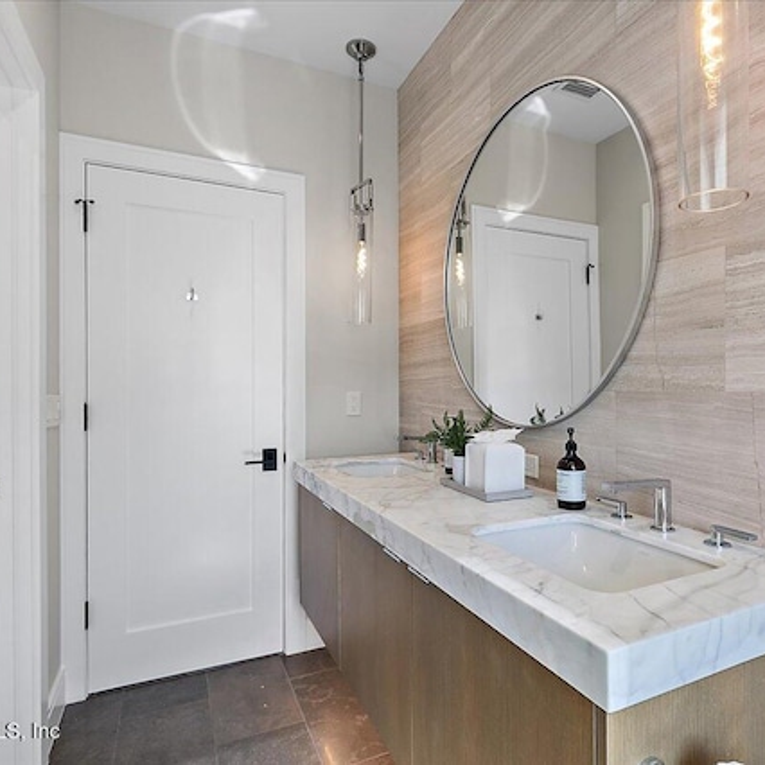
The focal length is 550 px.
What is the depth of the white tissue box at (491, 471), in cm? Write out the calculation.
Opposite edges: (465, 468), (525, 468)
Physical span ≈ 17.6 cm
Apparent span = 525 − 465 = 60 px
Depth = focal length × physical span / apparent span = 550 × 17.6 / 60 = 161.3 cm
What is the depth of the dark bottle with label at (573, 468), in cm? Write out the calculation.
Opposite edges: (571, 427), (571, 510)
Physical span ≈ 21.5 cm
Apparent span = 510 − 427 = 83 px
Depth = focal length × physical span / apparent span = 550 × 21.5 / 83 = 142.5 cm
